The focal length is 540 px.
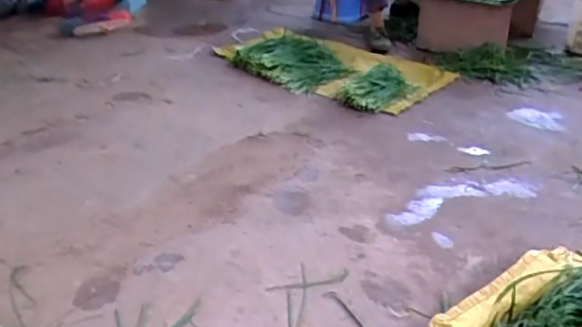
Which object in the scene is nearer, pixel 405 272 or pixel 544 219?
pixel 405 272

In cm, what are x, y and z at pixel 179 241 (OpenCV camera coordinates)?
(-23.9, 16.8, 116.1)

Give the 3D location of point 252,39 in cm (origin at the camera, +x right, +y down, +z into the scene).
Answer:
(-15.2, -49.4, 214.2)

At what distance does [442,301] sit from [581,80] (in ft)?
5.871

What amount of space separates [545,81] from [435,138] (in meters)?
0.968

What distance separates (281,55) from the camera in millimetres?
1887

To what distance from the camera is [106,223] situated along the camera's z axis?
1.180 meters

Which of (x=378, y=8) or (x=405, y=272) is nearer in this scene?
(x=405, y=272)

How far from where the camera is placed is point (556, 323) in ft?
2.979

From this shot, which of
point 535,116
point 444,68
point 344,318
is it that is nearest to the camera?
point 344,318

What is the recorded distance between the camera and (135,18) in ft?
7.195

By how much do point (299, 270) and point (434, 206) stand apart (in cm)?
44.7

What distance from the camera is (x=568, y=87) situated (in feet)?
7.704

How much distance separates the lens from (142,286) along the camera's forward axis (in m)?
1.029

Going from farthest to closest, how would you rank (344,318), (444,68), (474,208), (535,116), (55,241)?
1. (444,68)
2. (535,116)
3. (474,208)
4. (55,241)
5. (344,318)

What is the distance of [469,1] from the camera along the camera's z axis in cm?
223.5

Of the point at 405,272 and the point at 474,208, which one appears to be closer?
the point at 405,272

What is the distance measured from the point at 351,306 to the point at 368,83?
1028 mm

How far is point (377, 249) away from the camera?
1192 millimetres

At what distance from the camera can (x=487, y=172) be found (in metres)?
1.555

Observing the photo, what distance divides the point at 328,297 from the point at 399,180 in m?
0.528

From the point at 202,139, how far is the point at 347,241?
21.88 inches

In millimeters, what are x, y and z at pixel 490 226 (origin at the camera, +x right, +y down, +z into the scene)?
(489, 154, 1318)
